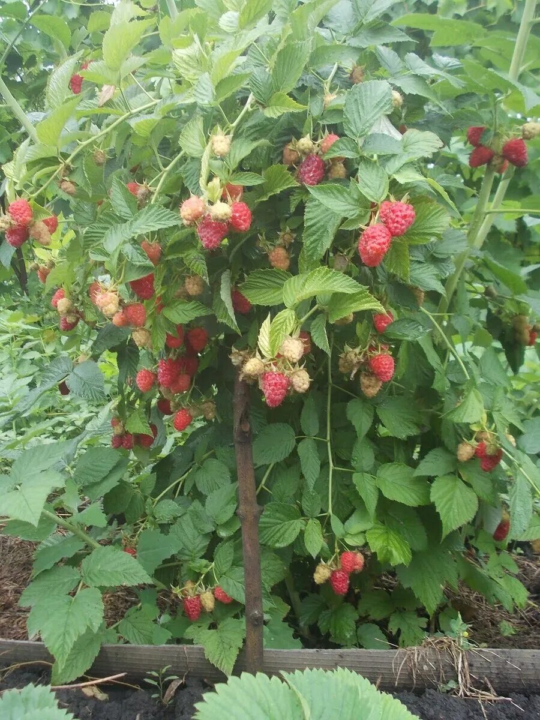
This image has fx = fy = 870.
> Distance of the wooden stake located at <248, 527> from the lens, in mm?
Around 855mm
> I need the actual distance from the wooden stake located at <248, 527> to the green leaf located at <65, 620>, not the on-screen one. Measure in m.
Around 0.195m
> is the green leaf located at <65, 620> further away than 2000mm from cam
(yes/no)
No
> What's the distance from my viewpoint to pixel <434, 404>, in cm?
Around 100.7cm
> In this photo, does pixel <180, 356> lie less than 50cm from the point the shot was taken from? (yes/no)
No
